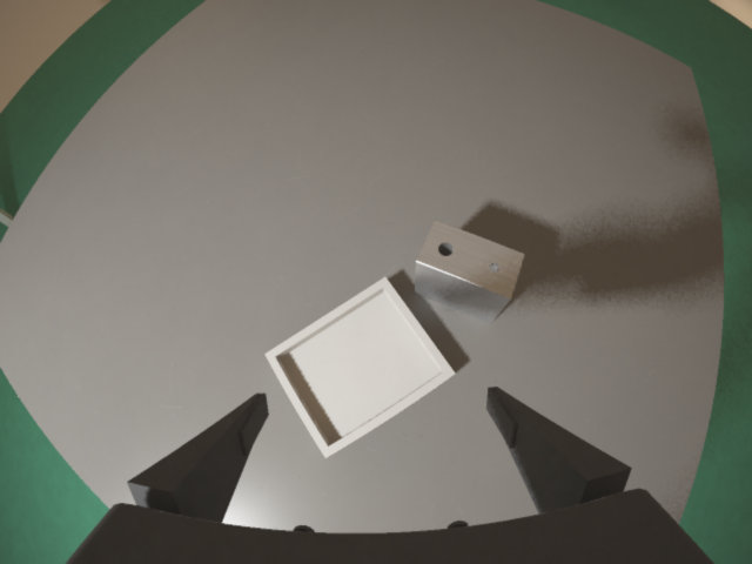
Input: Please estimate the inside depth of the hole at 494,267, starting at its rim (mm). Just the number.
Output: 4
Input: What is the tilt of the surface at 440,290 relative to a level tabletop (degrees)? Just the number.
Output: 90
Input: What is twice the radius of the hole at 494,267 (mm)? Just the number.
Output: 7
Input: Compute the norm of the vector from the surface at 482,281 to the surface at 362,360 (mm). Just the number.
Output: 108
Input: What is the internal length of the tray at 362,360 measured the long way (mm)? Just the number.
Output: 99
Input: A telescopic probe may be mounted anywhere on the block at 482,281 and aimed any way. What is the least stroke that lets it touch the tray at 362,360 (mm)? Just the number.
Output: 14
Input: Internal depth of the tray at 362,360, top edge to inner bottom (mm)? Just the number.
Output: 11
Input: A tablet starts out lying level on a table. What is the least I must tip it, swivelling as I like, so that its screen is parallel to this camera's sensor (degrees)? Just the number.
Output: 22
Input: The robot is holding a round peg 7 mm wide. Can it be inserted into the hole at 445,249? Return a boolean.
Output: True
